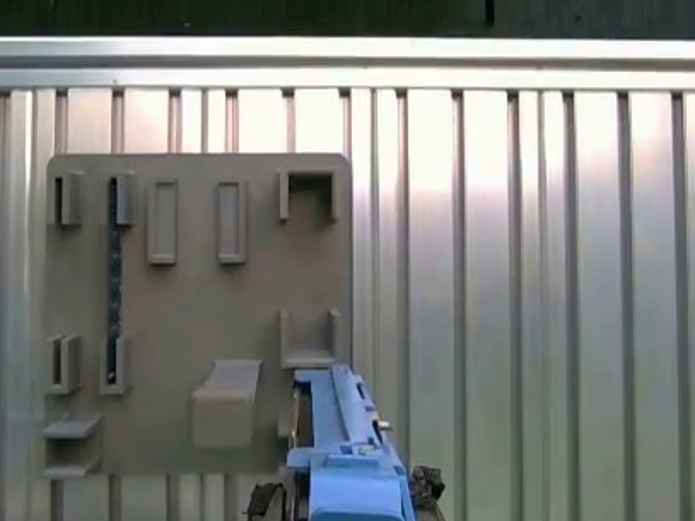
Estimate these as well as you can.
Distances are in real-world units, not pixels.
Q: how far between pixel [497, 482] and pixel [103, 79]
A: 39.3 cm
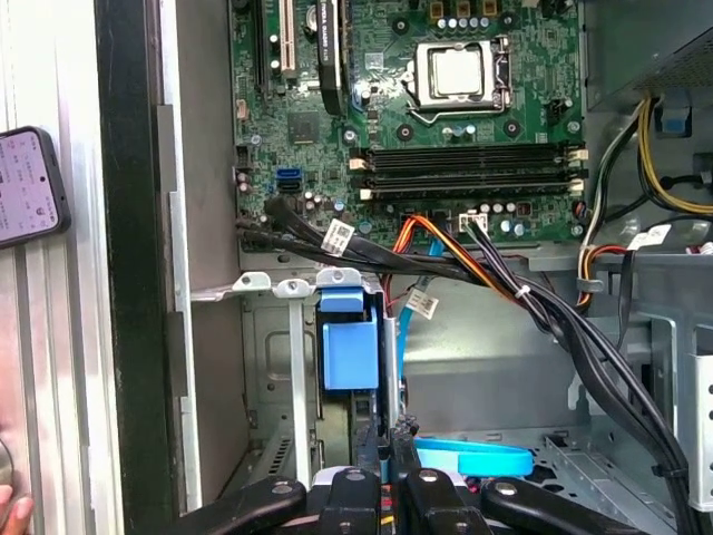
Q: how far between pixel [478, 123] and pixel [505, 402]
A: 20.7 cm
